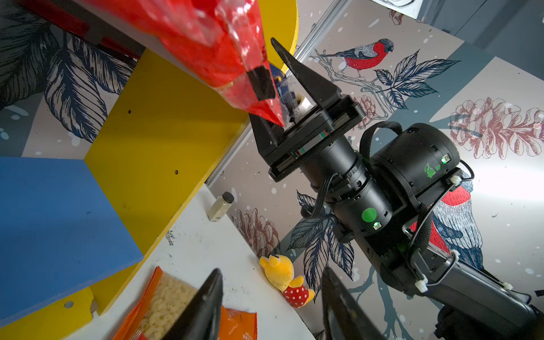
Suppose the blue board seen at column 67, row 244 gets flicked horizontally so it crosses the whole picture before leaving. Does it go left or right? Right
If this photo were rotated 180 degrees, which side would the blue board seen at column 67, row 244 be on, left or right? Right
